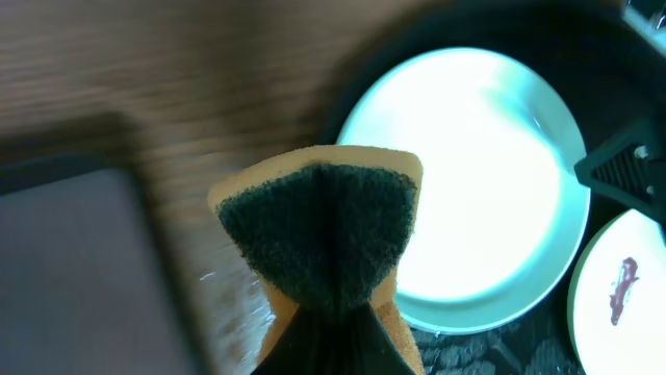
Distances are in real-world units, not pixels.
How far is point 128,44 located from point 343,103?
13.9 cm

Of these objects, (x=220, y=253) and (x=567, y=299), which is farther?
(x=567, y=299)

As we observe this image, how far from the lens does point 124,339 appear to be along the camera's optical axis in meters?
0.209

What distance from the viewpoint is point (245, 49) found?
21.8 cm

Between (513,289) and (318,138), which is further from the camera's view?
(513,289)

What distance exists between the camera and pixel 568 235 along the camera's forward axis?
253 mm

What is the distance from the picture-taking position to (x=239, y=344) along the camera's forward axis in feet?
0.736

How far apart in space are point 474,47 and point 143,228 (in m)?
0.254

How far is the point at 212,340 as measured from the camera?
0.221 metres

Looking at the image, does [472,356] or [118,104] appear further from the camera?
[472,356]

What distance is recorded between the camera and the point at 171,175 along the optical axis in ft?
0.700

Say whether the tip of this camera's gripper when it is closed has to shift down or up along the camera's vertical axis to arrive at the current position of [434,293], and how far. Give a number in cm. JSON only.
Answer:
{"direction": "down", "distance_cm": 4.2}

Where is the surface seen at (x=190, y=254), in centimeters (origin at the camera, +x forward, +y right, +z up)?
(21.7, -9.3, -4.3)

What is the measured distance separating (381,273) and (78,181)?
8.09 inches

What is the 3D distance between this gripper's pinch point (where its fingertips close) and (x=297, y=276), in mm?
21

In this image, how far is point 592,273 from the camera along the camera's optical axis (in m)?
0.259

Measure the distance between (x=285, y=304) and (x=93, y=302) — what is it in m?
0.188

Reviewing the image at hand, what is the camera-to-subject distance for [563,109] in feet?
0.799

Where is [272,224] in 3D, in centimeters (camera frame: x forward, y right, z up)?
(8.0, -1.5, -0.9)

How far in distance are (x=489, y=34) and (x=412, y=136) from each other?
9.5 cm

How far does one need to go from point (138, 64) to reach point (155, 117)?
0.034 metres

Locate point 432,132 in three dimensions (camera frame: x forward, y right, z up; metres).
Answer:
(0.237, 0.068, 0.039)

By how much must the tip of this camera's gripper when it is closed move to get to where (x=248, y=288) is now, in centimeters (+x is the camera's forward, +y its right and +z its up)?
(12.9, -5.7, -3.3)

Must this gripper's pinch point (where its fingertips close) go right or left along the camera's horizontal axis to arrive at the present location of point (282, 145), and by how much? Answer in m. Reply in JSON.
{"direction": "left", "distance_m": 0.034}

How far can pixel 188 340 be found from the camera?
0.711ft
